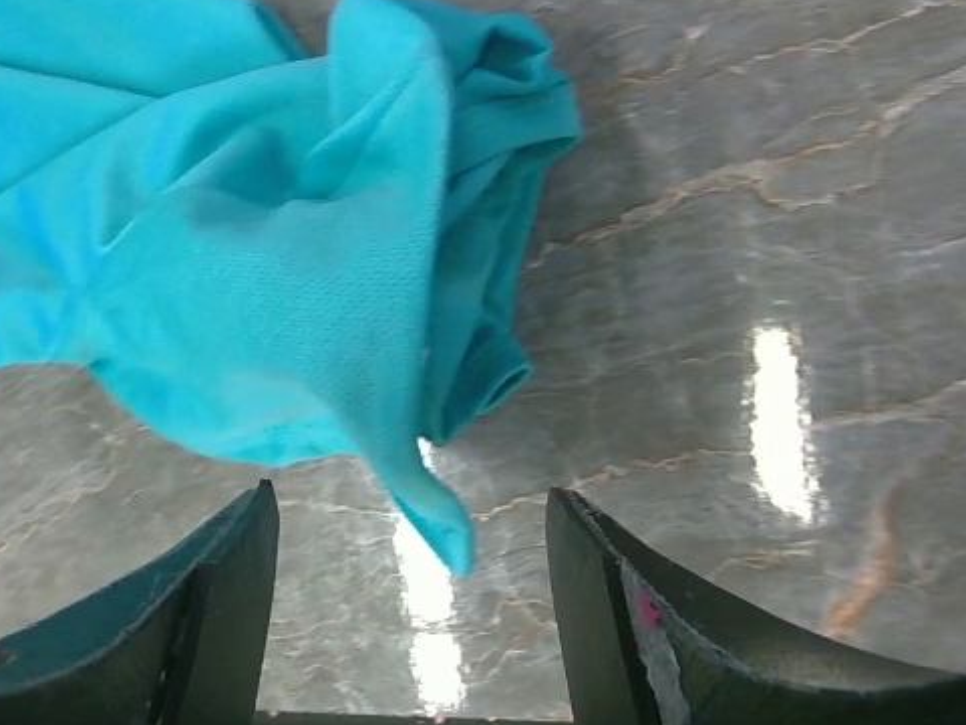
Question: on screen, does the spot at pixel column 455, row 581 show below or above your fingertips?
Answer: below

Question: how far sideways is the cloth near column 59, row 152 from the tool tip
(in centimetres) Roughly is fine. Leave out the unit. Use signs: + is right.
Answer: -11

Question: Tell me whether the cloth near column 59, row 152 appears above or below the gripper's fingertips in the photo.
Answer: above

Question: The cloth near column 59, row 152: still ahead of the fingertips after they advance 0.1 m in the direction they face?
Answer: yes

